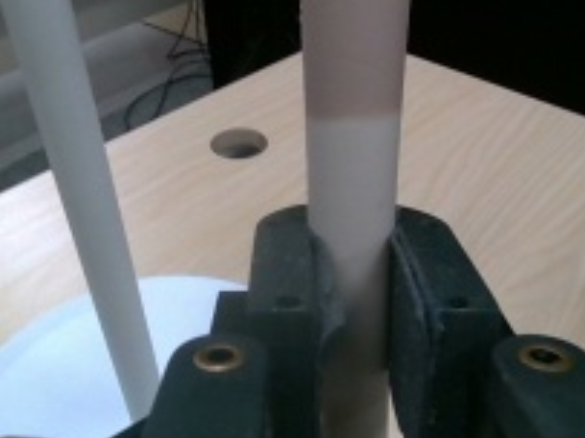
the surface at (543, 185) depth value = 20 inches
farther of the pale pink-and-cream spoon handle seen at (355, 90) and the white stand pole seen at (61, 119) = the white stand pole
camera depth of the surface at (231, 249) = 17 inches
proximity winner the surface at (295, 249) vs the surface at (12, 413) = the surface at (295, 249)
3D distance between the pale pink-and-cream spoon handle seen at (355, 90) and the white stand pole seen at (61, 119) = 5 inches
